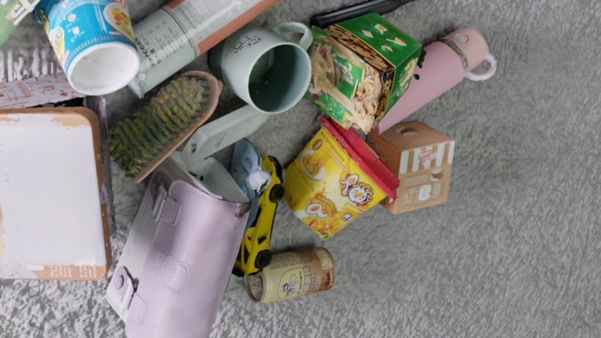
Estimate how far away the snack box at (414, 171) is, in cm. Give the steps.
Endpoints: (411, 121), (411, 210)
Real size ≈ 12.2 cm
Size in the image = 210 - 121 = 89 px
Focal length ≈ 820 px
Depth = focal length × real size / size in the image = 820 × 12.2 / 89 = 112.4 cm
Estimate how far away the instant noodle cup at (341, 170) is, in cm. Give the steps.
Endpoints: (321, 116), (392, 197)
Real size ≈ 13.9 cm
Size in the image = √((392 - 321)² + (197 - 116)²) = 108 px
Depth = focal length × real size / size in the image = 820 × 13.9 / 108 = 105.5 cm
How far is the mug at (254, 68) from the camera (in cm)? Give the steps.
Endpoints: (208, 66), (311, 66)
Real size ≈ 11.7 cm
Size in the image = 311 - 208 = 103 px
Depth = focal length × real size / size in the image = 820 × 11.7 / 103 = 93.1 cm
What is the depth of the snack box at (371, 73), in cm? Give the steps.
Endpoints: (364, 14), (364, 134)
Real size ≈ 14.8 cm
Size in the image = 134 - 14 = 120 px
Depth = focal length × real size / size in the image = 820 × 14.8 / 120 = 101.1 cm
